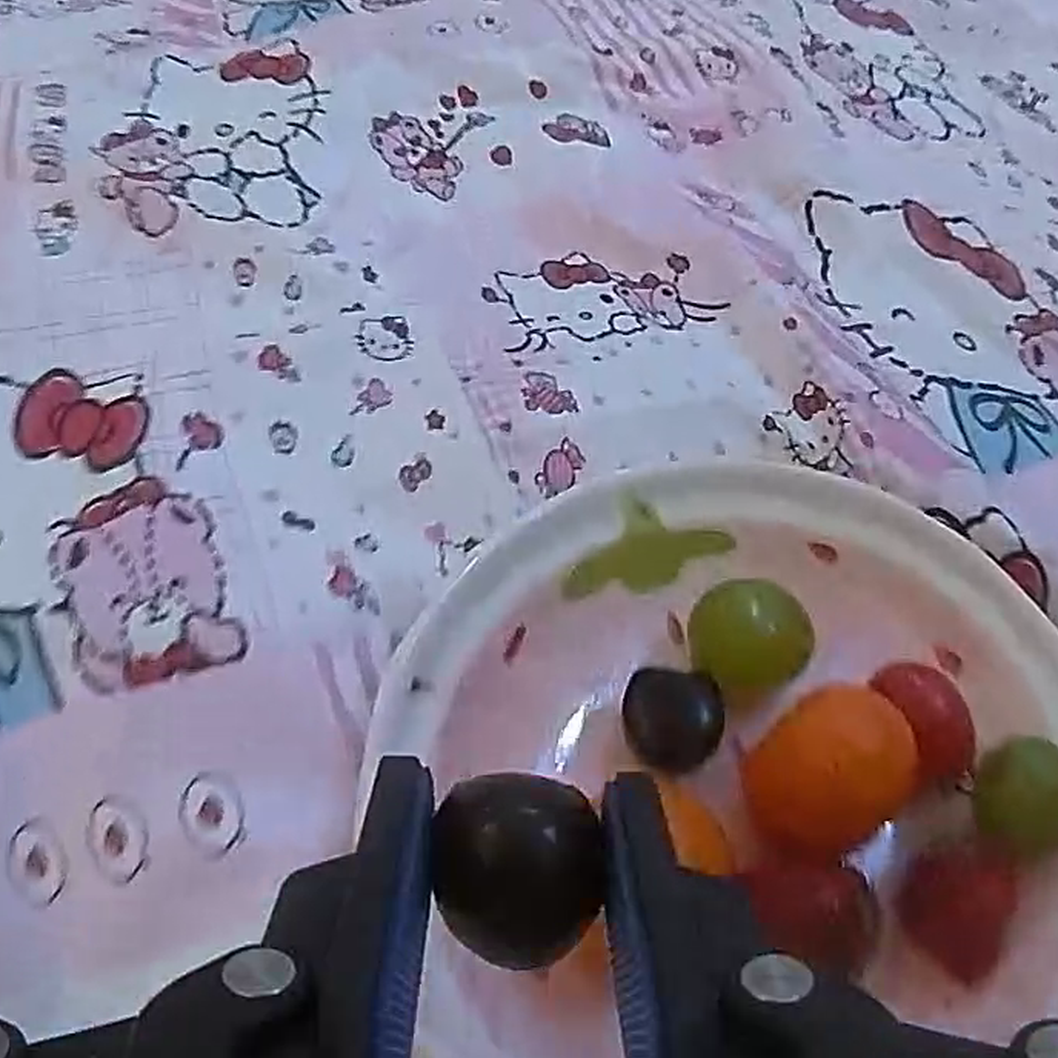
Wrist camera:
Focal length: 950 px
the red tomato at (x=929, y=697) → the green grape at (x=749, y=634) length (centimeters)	5.0
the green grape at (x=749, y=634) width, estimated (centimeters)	3.2
